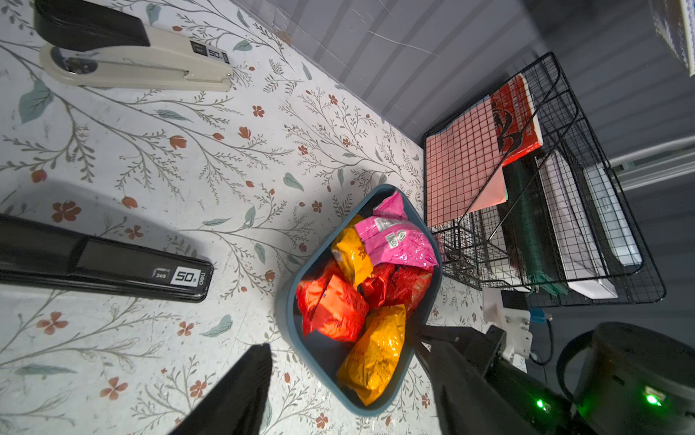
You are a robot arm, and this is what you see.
1. Hey, is the red tea bag located at <341, 311> within 9 cm of your fingertips right now? Answer yes or no.
No.
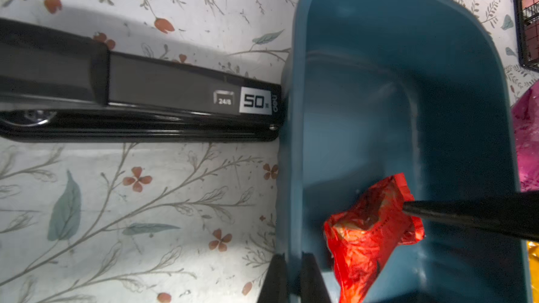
2. Hey, is the red tea bag located at <366, 231> within 10 cm of your fingertips right now? Answer yes or no.
Yes.
